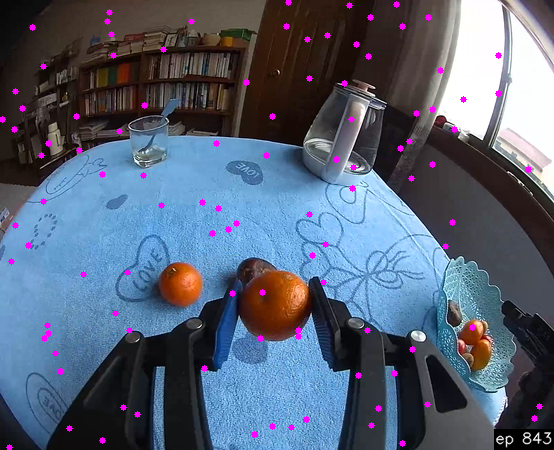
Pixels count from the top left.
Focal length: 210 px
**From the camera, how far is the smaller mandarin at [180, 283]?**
15.6 centimetres

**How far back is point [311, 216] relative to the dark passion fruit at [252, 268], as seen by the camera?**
10.9 centimetres

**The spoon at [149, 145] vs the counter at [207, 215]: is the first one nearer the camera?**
Nope

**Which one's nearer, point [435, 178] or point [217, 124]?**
Point [435, 178]

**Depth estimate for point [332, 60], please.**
128.8 centimetres

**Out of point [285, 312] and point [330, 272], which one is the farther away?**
Point [330, 272]

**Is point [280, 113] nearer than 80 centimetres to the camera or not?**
Nope

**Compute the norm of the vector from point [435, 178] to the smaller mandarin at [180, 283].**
110.3 centimetres

